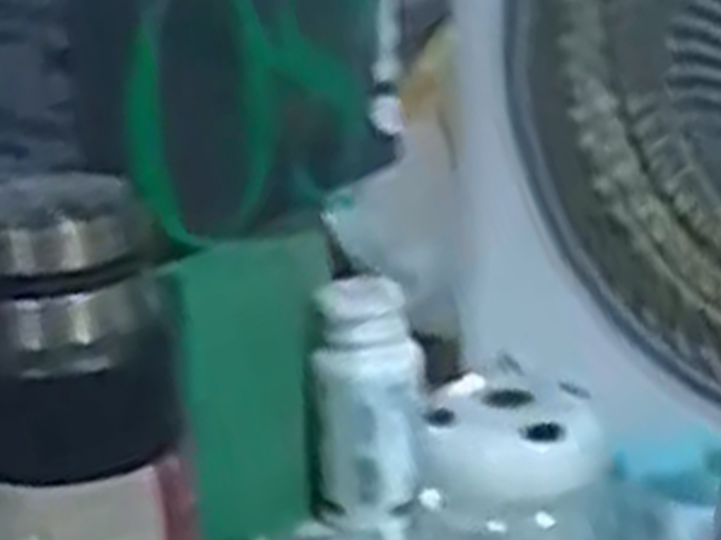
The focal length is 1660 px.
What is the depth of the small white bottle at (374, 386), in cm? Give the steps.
Endpoints: (362, 273), (377, 529)
Physical span ≈ 11.6 cm
Span in the image = √((377 − 362)² + (529 − 273)²) = 256 px
Depth = focal length × physical span ÷ span in the image = 1660 × 11.6 ÷ 256 = 75.2 cm
